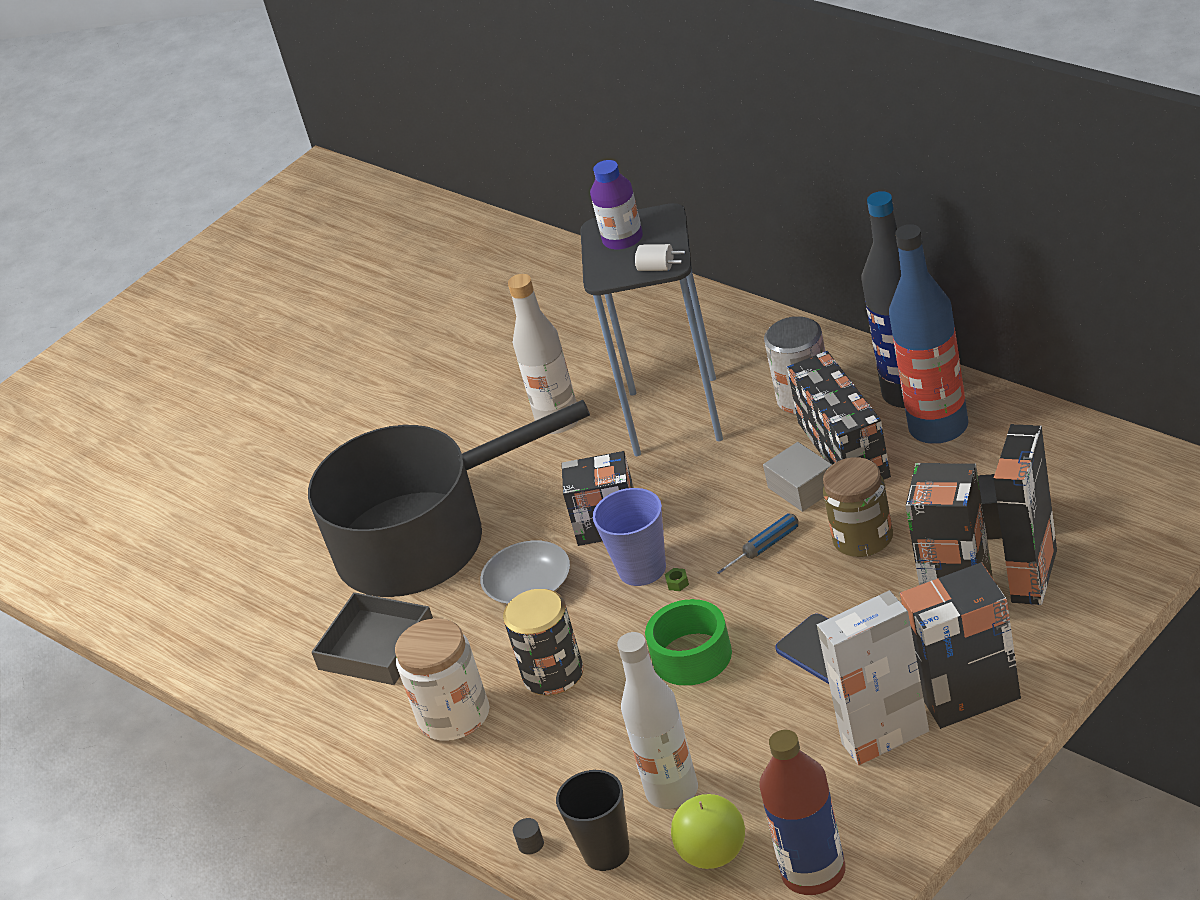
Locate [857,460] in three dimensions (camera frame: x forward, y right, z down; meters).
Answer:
(3.057, 0.307, 0.013)

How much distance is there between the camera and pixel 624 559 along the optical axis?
308.9 cm

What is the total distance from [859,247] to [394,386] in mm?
680

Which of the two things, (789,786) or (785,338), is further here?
(785,338)

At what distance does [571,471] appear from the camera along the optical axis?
3.17 metres

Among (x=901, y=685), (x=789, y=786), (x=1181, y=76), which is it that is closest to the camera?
(x=789, y=786)

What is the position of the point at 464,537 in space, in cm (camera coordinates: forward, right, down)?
(320.0, -16.9, 10.9)

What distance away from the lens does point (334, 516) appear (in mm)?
3285

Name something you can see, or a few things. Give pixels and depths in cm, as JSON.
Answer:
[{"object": "box", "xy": [873, 677], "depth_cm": 275.9}, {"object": "bottle", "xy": [655, 728], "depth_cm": 275.5}]

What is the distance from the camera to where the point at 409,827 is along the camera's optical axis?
289.6 centimetres

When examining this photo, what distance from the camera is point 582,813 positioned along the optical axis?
2.79 m

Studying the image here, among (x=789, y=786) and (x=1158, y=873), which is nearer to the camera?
(x=789, y=786)

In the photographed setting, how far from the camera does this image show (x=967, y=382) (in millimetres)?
3289

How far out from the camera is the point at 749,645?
3005mm

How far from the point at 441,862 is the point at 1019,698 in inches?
47.38

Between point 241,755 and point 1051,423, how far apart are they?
1494 mm

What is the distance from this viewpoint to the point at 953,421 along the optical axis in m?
3.19

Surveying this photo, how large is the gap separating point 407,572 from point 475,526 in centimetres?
11.3
